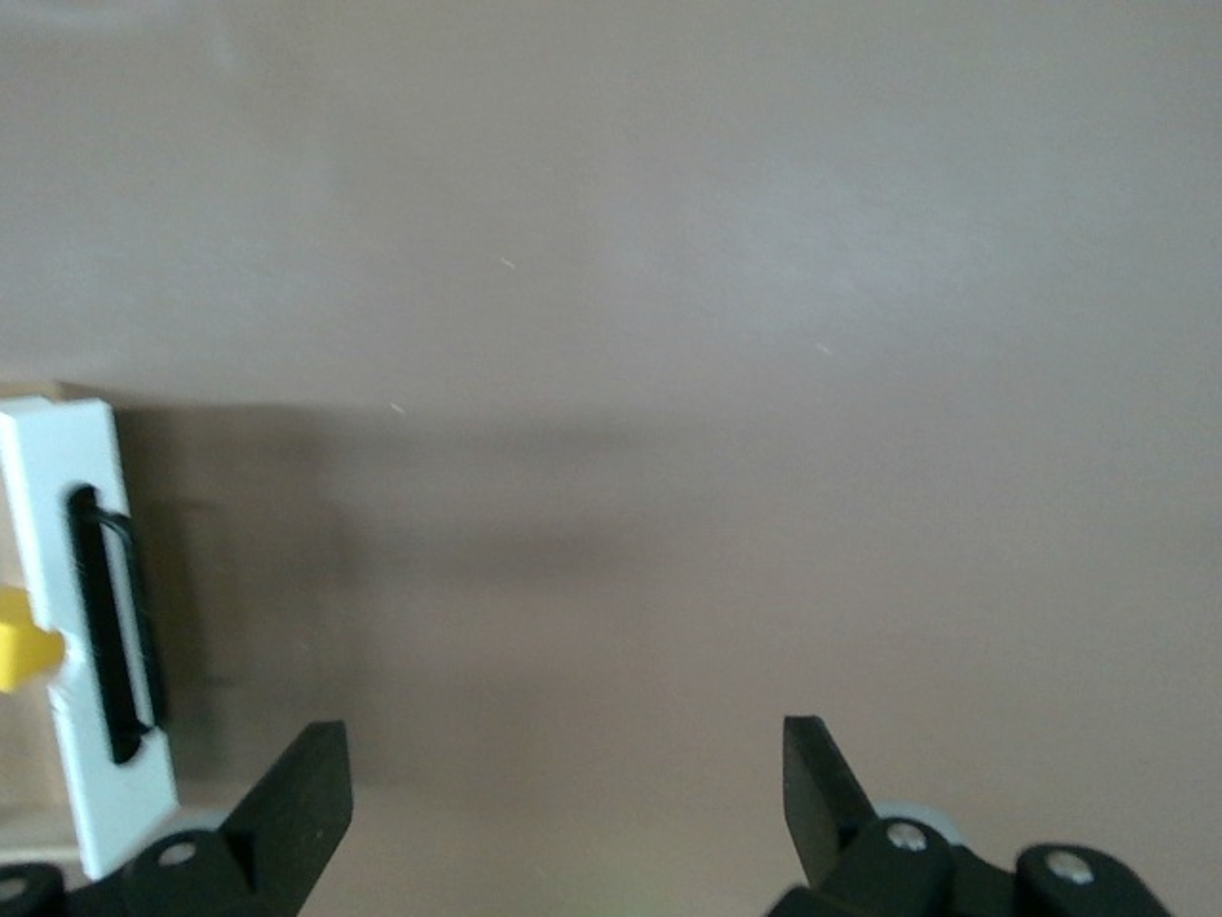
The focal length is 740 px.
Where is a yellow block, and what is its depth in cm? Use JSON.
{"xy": [31, 650], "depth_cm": 48.2}
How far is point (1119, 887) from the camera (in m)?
0.092
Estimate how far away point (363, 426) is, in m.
0.622
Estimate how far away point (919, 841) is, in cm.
10.2
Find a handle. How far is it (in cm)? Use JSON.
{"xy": [86, 516], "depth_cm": 48.6}
